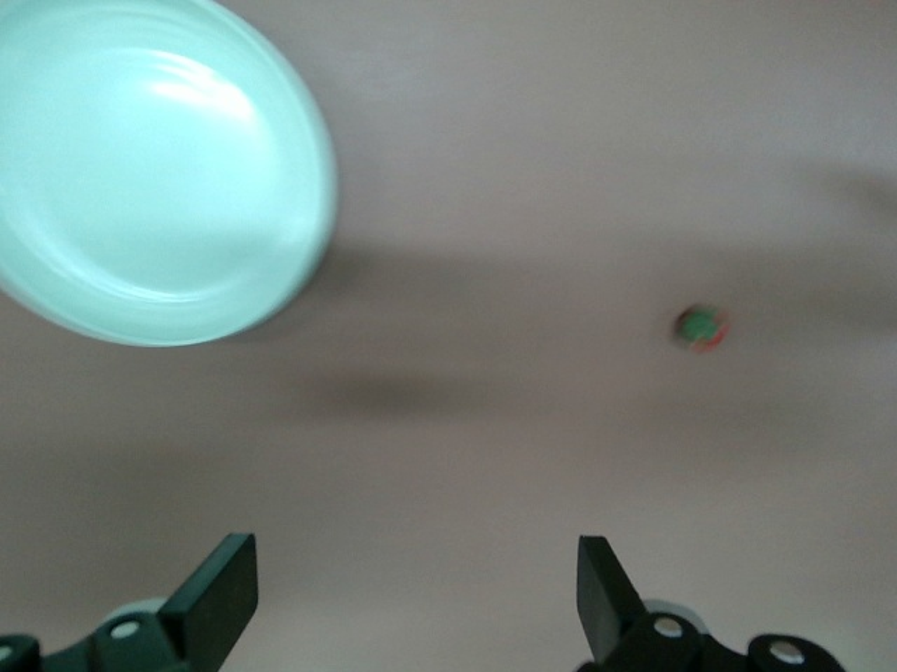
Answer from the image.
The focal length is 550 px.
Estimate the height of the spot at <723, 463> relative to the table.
0.0 cm

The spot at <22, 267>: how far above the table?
1.6 cm

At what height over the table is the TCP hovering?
22.6 cm

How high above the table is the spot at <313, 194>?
2.3 cm

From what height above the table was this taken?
36.4 cm

